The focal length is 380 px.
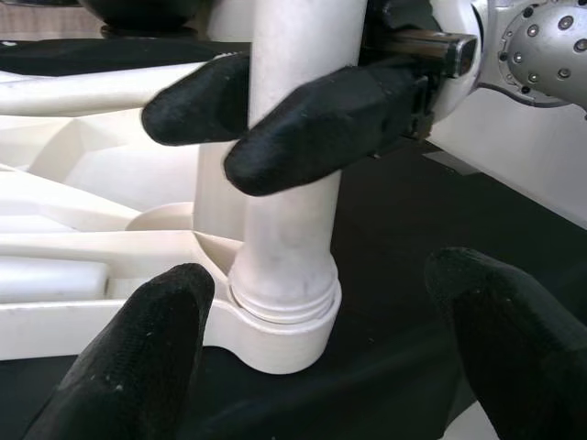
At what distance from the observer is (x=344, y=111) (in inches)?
3.74

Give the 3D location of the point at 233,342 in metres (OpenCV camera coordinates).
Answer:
(-0.038, 0.066, 0.205)

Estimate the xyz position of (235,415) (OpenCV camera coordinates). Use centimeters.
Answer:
(-3.3, 9.5, 18.5)

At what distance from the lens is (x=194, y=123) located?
0.132 m

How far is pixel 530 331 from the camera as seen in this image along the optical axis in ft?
0.213

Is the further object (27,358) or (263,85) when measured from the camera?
(27,358)

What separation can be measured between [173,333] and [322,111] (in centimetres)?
5.9

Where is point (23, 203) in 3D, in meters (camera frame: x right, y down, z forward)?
(-0.178, -0.011, 0.239)

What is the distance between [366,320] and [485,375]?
0.166 meters

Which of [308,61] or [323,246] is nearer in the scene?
[308,61]

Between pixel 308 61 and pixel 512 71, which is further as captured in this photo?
pixel 512 71

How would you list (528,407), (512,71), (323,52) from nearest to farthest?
(528,407) < (323,52) < (512,71)

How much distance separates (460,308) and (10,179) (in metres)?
0.283

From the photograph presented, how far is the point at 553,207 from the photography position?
1.287 ft

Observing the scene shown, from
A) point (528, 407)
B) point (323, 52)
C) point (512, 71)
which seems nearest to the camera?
point (528, 407)

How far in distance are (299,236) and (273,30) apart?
0.301 ft

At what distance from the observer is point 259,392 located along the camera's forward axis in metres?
0.195

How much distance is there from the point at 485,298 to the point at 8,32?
4.652 ft

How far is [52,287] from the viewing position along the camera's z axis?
18.8cm

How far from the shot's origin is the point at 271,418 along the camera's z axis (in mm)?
189

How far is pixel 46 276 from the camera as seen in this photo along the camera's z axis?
18.9 cm

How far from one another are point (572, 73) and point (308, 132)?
15.2 centimetres

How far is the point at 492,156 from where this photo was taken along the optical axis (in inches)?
17.23
